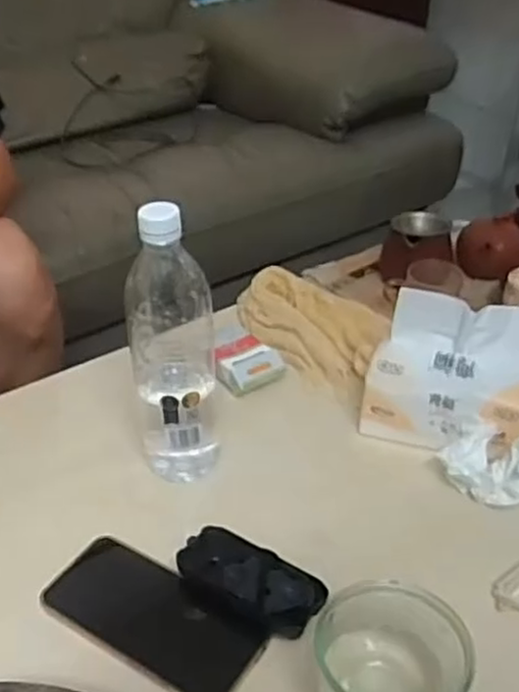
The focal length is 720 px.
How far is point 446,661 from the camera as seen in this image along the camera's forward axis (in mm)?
440

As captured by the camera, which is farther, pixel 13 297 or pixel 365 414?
pixel 13 297

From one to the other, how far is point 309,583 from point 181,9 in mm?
1594

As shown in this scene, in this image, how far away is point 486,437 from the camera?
628 millimetres

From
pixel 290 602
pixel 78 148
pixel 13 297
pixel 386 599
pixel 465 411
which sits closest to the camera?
pixel 386 599

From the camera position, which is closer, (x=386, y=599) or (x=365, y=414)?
(x=386, y=599)

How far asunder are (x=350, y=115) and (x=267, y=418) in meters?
0.93

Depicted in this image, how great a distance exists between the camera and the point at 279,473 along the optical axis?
0.70m

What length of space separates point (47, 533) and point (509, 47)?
175.6 centimetres

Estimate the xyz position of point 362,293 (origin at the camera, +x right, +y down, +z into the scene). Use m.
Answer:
(0.126, -0.061, 0.904)

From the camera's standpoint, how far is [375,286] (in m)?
0.91

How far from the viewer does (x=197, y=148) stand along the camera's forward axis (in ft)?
4.71

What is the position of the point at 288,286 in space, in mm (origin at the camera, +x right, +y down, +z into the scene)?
(33, -67, 851)

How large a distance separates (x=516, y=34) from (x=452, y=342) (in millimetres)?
1545

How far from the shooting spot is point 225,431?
723mm

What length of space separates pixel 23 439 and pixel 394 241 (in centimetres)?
48.0

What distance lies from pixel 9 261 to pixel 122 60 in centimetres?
89.1

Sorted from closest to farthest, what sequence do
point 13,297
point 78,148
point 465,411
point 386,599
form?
point 386,599
point 465,411
point 13,297
point 78,148

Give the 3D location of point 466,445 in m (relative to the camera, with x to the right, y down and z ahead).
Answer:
(0.180, 0.088, 0.631)

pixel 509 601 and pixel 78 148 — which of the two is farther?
pixel 78 148

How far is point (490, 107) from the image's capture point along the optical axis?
6.802 feet

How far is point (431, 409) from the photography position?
64.6 centimetres

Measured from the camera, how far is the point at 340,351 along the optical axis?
772mm
